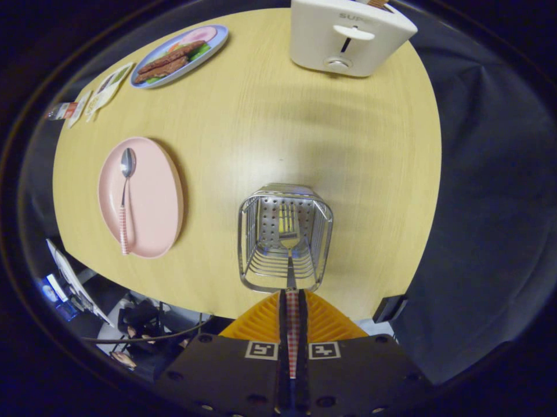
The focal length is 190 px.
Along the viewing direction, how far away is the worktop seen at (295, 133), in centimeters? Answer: 22cm
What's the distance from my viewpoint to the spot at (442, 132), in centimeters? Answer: 21cm
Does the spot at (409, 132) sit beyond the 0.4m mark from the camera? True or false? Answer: false
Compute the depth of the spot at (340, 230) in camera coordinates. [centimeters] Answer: 24cm
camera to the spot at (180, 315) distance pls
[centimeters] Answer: 164cm
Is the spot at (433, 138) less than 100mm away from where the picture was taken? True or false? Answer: false
